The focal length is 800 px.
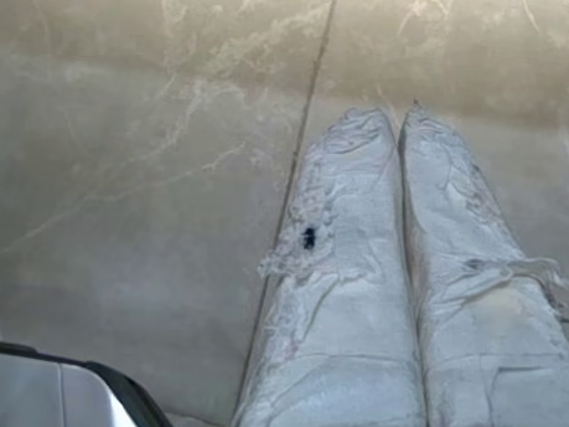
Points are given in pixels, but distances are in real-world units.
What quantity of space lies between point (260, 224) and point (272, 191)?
1.35 inches

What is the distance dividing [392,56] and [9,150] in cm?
41.4

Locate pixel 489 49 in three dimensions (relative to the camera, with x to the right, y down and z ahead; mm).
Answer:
(209, -166, 793)

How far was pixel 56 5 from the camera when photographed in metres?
0.90

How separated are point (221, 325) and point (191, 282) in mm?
52

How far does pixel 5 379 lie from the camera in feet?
1.71

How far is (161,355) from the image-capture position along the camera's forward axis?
2.490 feet

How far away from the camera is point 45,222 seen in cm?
82.0

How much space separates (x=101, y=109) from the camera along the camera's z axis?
33.42 inches

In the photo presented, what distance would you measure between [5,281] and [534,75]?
1.855 feet

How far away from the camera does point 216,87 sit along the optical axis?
83.4 cm

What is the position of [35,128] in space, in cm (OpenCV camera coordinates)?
(-26.2, -9.0, 85.5)

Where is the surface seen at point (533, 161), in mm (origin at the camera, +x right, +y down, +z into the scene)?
(241, -49, 752)

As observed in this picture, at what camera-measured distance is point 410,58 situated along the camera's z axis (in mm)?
805

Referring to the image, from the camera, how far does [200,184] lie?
31.65 inches

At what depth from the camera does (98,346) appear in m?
0.77
